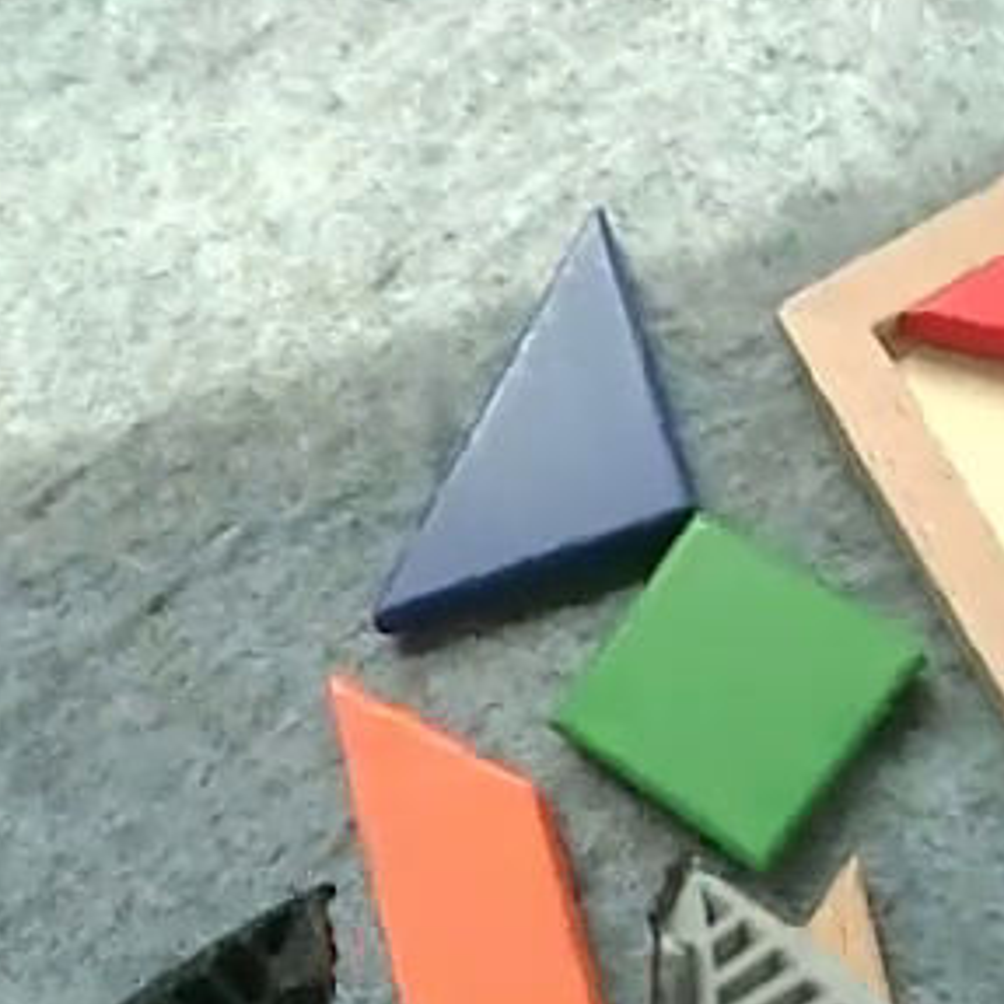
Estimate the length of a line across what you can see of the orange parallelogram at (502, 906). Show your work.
Actual size ≈ 2.7 cm
Edges: (382, 936), (575, 888)
Size in the image = √((575 - 382)² + (936 - 888)²) = 199 px
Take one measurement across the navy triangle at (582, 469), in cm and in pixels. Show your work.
Actual size ≈ 3.2 cm
Edges: (481, 414), (683, 525)
Size in the image = √((683 - 481)² + (525 - 414)²) = 230 px
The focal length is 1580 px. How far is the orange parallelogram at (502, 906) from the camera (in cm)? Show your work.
Distance = focal length × actual size / size in the image = 1580 × 2.7 / 199 = 21.4 cm
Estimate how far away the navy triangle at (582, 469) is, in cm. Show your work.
Distance = focal length × actual size / size in the image = 1580 × 3.2 / 230 = 22.0 cm
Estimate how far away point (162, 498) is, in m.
0.24
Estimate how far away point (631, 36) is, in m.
0.23
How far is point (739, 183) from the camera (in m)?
0.23
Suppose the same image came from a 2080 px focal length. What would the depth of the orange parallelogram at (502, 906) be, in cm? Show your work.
Distance = focal length × actual size / size in the image = 2080 × 2.7 / 199 = 28.2 cm
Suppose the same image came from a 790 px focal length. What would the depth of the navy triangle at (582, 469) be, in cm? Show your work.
Distance = focal length × actual size / size in the image = 790 × 3.2 / 230 = 11.0 cm
